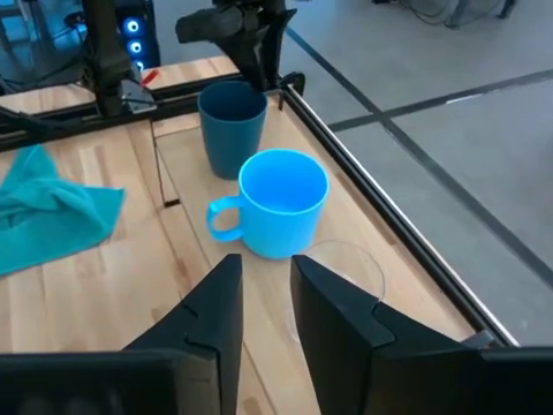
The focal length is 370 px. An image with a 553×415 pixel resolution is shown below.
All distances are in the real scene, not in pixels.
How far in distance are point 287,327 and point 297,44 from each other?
2832 mm

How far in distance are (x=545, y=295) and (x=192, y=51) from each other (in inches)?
95.68

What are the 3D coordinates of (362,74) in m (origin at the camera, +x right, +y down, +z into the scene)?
(0.582, -0.916, 2.648)

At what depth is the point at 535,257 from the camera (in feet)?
5.713

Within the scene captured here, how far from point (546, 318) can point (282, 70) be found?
198.5cm

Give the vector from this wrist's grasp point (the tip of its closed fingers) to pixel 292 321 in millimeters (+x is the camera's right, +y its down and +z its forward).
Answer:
(14, 92, 259)

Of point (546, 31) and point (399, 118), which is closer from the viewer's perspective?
point (399, 118)

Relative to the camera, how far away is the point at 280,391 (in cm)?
32.9

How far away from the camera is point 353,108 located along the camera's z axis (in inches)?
93.12

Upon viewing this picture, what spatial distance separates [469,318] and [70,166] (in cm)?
69.9

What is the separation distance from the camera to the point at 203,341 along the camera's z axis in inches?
2.32

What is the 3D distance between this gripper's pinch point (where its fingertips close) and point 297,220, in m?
0.243

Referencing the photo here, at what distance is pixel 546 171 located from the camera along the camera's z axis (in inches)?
84.13

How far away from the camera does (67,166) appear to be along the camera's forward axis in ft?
2.169

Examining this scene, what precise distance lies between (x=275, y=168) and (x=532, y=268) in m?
1.720

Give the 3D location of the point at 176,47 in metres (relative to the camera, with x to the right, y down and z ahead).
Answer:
(-0.712, -1.136, 2.610)

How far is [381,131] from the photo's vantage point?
223.0cm

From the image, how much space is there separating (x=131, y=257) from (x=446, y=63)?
9.556 feet

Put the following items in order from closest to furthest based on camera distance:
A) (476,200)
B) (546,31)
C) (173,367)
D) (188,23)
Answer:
1. (173,367)
2. (188,23)
3. (476,200)
4. (546,31)

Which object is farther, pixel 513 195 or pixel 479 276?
pixel 513 195

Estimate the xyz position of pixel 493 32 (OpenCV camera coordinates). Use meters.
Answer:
(1.748, -1.415, 3.202)

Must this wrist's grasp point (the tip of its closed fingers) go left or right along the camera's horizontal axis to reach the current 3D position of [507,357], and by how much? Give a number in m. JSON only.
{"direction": "right", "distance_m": 0.023}

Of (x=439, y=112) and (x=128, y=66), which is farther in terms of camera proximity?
(x=439, y=112)

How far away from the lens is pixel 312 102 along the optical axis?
7.792ft

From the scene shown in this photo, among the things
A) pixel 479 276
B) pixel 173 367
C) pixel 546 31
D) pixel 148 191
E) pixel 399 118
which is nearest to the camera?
pixel 173 367

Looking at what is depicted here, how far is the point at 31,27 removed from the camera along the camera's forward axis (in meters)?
1.768

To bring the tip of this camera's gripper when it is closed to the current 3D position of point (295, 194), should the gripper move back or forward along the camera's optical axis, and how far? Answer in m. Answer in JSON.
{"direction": "forward", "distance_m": 0.310}
